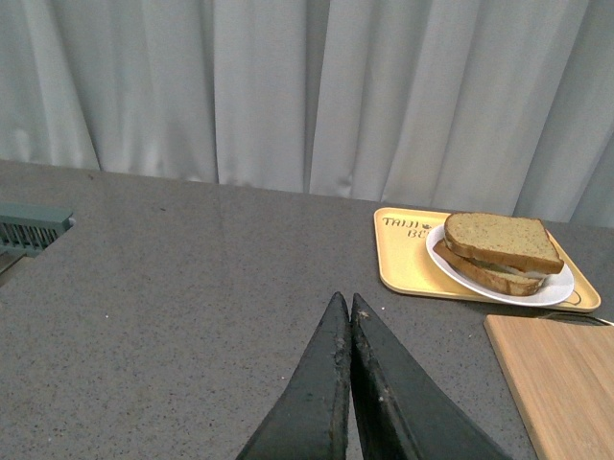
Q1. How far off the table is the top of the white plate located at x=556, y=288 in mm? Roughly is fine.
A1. Its top is 30 mm up.

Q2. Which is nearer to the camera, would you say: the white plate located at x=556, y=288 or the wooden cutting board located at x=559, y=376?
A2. The wooden cutting board is nearer.

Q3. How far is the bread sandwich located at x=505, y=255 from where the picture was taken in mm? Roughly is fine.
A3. Estimated at 499 mm.

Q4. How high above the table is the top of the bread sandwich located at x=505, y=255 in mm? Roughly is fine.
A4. Its top is 78 mm up.

